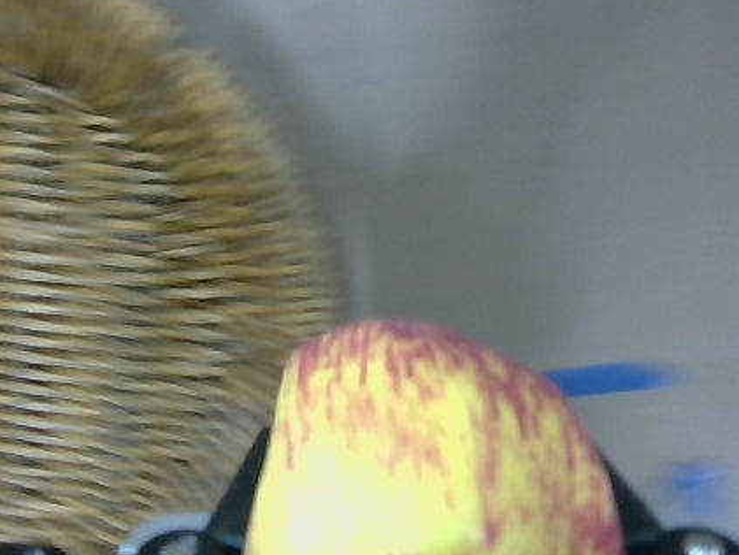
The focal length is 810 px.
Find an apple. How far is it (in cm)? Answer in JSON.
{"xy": [434, 494], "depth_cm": 11.0}
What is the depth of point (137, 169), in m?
0.239
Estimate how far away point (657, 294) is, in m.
0.256
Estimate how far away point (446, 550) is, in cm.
10.6
